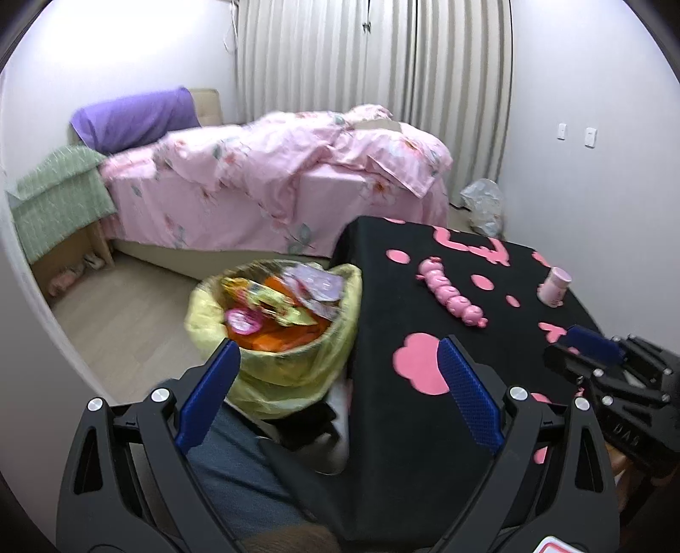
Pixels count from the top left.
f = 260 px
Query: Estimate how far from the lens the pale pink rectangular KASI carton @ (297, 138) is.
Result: no pale pink rectangular KASI carton in view
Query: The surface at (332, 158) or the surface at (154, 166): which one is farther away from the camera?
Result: the surface at (154, 166)
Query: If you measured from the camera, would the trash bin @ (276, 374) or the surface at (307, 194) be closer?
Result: the trash bin @ (276, 374)
